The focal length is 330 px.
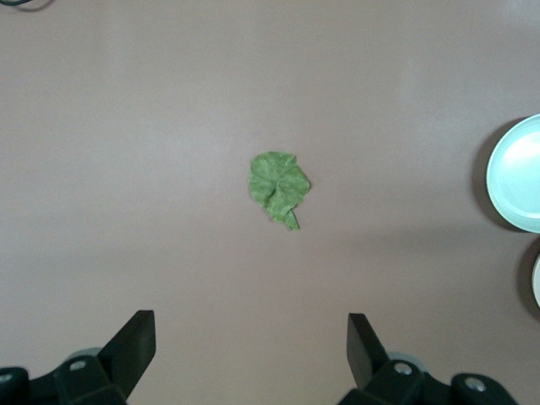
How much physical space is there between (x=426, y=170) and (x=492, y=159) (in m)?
0.102

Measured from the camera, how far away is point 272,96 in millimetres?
578

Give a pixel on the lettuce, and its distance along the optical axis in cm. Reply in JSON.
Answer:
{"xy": [278, 186], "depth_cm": 58.8}

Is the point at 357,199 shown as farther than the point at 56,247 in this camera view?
No

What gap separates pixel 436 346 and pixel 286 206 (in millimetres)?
381

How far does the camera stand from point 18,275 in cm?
65.9

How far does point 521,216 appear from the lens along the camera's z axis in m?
0.551

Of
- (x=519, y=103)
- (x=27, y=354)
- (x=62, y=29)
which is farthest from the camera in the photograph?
(x=27, y=354)

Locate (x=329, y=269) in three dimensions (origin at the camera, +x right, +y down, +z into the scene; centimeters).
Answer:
(10.5, 11.7, 60.3)

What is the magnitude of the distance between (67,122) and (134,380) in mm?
635

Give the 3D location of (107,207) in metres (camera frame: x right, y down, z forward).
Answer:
(-0.318, 0.002, 0.627)

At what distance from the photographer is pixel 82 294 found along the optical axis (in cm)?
65.1

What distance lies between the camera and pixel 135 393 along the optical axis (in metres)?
0.665

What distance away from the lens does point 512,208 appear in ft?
1.812

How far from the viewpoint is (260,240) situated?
1.995 ft

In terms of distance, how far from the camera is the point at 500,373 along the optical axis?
1.955 feet

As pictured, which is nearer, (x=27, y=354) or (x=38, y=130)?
(x=38, y=130)

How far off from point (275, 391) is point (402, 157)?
0.507 meters
